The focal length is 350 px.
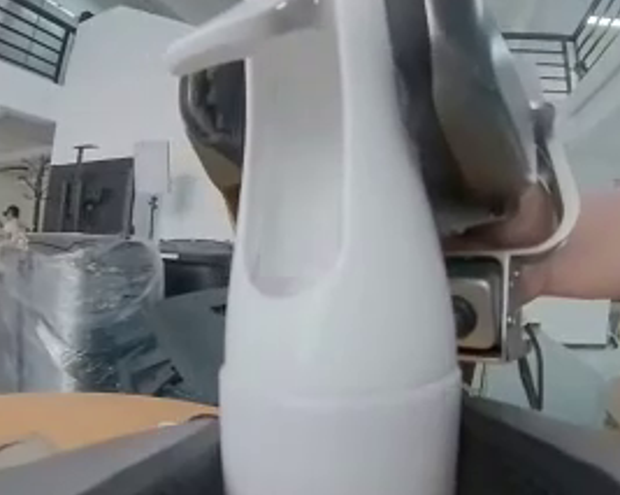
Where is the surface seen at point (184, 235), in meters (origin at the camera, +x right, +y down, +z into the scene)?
(-1.284, -0.113, 3.494)

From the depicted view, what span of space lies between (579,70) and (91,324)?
6.104 metres

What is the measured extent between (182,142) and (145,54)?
144.4 centimetres

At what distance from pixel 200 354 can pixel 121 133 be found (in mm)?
3676

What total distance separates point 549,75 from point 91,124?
6518mm

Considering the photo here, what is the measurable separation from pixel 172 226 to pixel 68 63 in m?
3.416

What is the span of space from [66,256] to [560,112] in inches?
222.89

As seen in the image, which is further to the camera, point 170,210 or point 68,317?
point 170,210

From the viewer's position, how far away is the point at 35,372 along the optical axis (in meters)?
1.350

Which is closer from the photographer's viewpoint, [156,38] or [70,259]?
[70,259]

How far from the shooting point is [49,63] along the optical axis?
13.934 feet

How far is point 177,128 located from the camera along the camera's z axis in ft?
11.650

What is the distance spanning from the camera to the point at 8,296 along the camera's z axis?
1.399m

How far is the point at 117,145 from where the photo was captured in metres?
3.837

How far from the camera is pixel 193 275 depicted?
2276 mm

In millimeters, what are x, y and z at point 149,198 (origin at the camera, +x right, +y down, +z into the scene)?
(-1566, -465, 3255)

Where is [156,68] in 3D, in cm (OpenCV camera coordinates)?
(-183.1, -208.8, 368.6)

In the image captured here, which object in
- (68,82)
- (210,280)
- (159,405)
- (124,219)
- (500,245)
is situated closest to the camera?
(500,245)

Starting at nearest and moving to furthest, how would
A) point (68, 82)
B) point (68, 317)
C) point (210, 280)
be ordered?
1. point (68, 317)
2. point (210, 280)
3. point (68, 82)

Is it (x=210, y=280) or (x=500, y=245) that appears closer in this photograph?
(x=500, y=245)

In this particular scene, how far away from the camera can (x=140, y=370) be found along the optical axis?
1.241 meters

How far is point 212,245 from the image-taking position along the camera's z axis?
8.196 feet

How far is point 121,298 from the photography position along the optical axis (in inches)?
60.65
